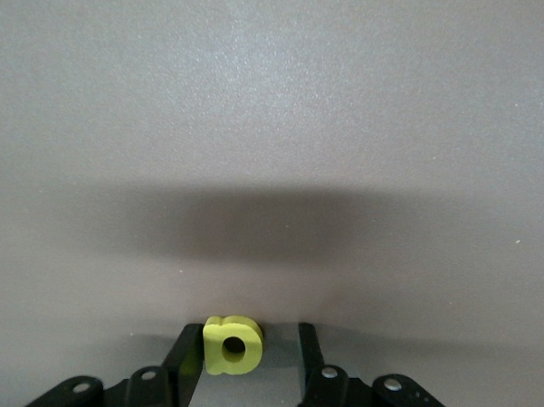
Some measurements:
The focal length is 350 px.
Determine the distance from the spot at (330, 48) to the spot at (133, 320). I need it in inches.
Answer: 5.5
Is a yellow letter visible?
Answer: Yep
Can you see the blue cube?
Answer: Nope
